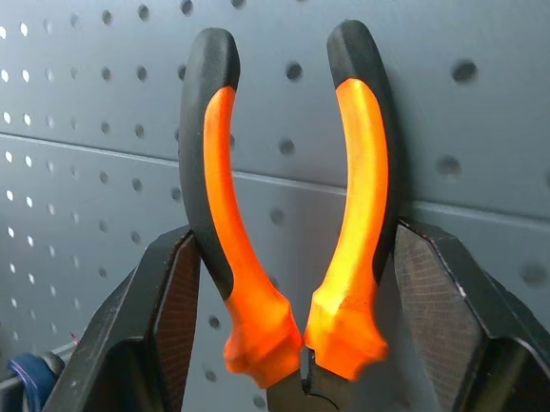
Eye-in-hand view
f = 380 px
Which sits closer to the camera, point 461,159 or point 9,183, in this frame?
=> Point 461,159.
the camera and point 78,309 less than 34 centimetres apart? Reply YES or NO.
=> YES.
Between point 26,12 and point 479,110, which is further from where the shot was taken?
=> Point 26,12.
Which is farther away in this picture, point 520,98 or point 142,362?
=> Point 520,98.
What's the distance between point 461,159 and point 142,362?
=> Roughly 9 centimetres.
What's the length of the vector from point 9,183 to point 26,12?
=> Roughly 10 centimetres.
